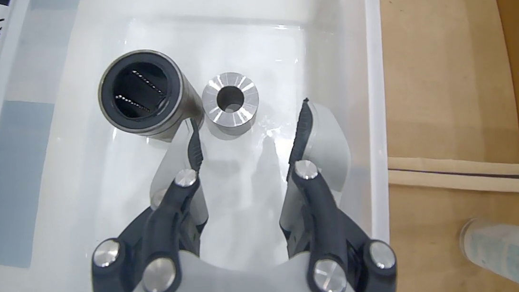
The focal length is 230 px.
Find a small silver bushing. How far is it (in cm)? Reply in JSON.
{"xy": [230, 98], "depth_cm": 16.0}
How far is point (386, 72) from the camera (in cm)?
20.8
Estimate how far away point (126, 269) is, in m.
0.064
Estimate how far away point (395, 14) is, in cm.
21.8
